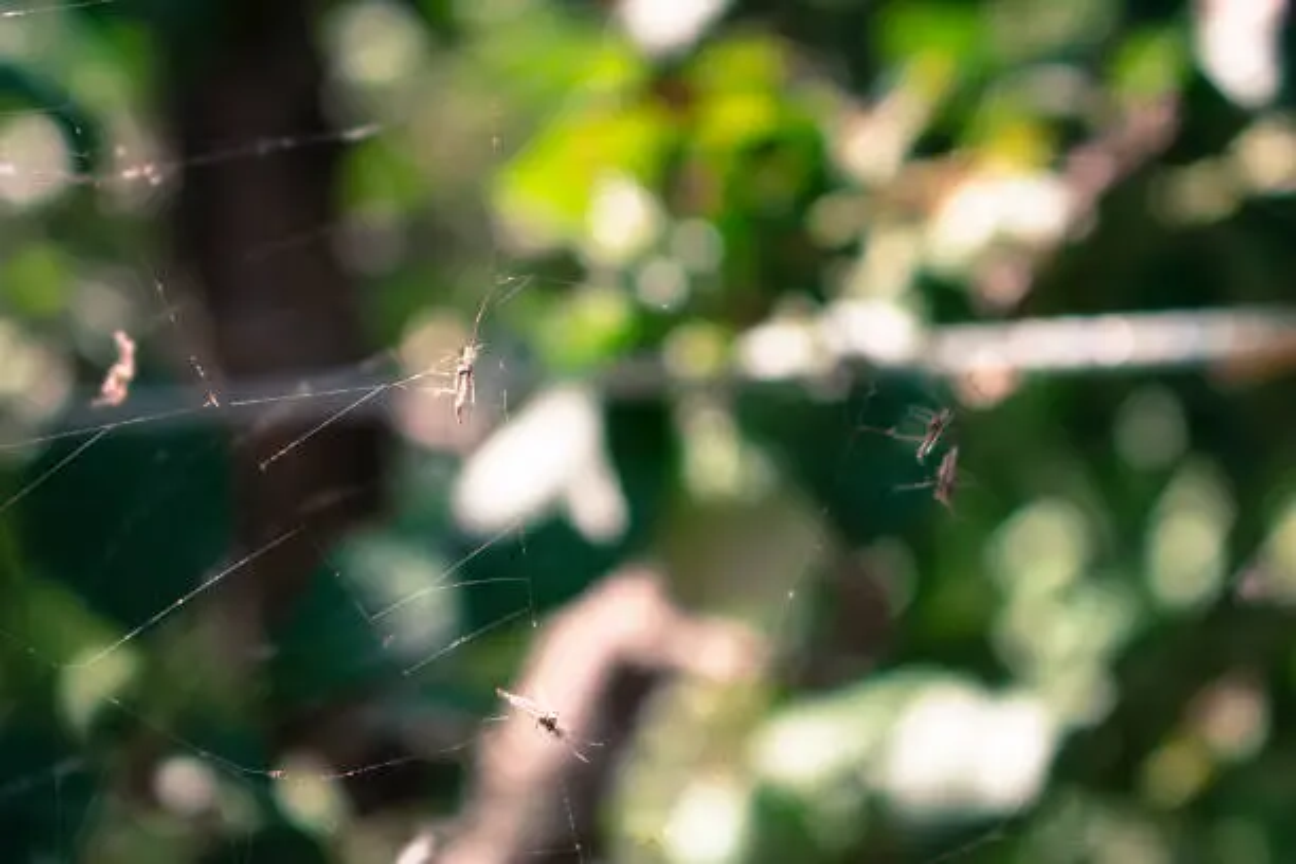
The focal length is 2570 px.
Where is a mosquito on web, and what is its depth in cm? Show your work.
Location: (547, 723)
Edges: (498, 687), (587, 759)
Size in pixels = √((587 − 498)² + (759 − 687)²) = 114 px
Real size ≈ 1.1 cm
Distance from the camera = focal length × real size / size in pixels = 2570 × 1.1 / 114 = 24.8 cm
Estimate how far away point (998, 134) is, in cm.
34.3
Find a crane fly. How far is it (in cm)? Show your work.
Location: (471, 356)
Edges: (456, 422), (505, 280)
Size in pixels = √((505 − 456)² + (422 − 280)²) = 150 px
Real size ≈ 1.5 cm
Distance from the camera = focal length × real size / size in pixels = 2570 × 1.5 / 150 = 25.7 cm
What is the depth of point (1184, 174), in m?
0.350
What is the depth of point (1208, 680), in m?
0.350
